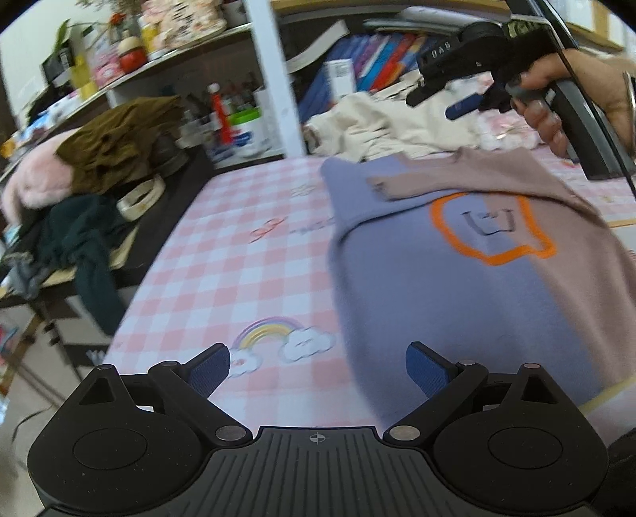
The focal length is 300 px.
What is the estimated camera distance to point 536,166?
361 mm

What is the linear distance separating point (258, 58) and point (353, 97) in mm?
360

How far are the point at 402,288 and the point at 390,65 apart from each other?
51.8cm

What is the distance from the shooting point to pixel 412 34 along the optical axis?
45.1cm

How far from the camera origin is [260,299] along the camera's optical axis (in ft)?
0.956

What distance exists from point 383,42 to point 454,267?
517 mm

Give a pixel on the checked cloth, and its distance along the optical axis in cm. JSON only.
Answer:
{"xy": [247, 254], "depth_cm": 35.3}

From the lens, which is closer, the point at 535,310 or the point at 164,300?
the point at 535,310

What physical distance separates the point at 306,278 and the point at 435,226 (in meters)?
0.156

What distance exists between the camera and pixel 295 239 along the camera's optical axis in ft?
1.174

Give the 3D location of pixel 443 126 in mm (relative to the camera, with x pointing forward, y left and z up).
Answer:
(470, -231, 276)

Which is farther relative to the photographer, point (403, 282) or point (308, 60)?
point (308, 60)

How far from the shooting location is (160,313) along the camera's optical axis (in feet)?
0.995

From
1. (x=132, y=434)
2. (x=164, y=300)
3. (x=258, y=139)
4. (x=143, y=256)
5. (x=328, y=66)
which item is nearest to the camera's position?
(x=132, y=434)

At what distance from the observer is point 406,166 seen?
437 mm

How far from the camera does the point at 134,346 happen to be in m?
0.272

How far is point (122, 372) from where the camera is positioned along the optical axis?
248mm

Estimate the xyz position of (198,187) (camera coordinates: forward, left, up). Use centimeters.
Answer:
(53.5, 23.6, 17.2)
